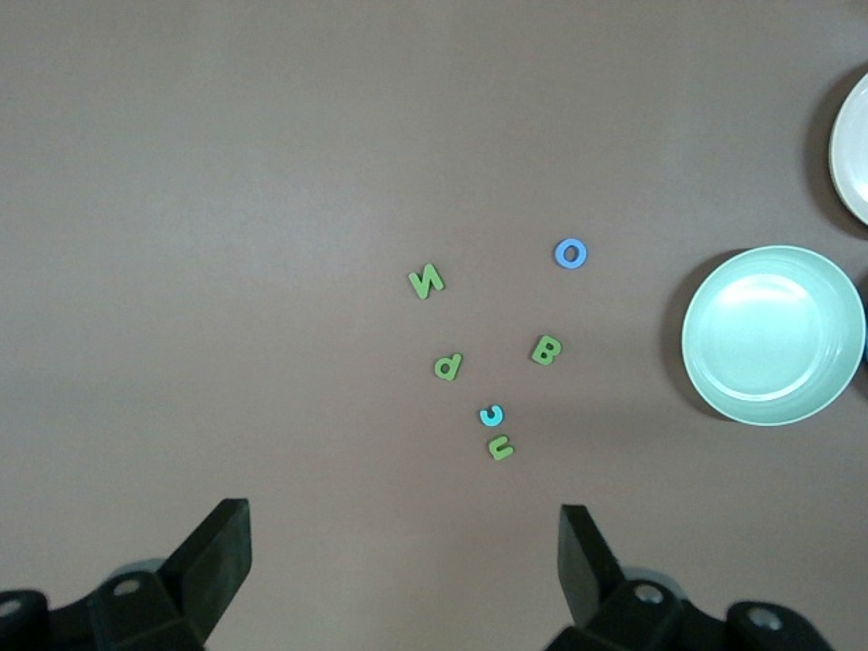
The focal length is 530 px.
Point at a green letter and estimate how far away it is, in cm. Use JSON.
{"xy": [429, 278], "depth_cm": 59.1}
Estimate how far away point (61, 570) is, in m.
0.638
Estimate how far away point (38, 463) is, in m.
0.625
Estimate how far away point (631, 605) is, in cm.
10.2
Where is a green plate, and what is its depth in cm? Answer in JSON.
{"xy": [773, 335], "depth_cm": 58.9}
